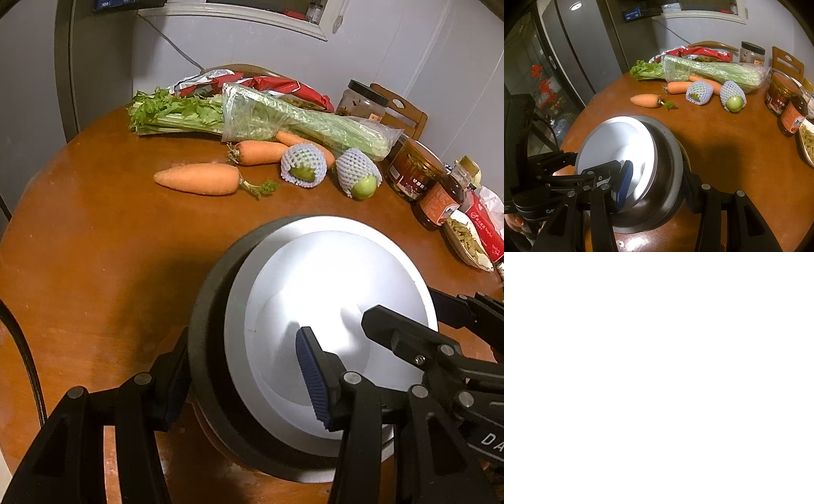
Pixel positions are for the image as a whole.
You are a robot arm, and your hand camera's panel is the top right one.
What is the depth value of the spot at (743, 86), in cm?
22.5
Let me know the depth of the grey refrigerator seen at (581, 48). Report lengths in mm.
631
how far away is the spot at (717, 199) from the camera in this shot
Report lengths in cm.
6.2
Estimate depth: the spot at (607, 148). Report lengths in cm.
15.6
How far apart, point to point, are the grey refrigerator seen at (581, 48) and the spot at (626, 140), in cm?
99.6
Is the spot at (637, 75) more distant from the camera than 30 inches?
no
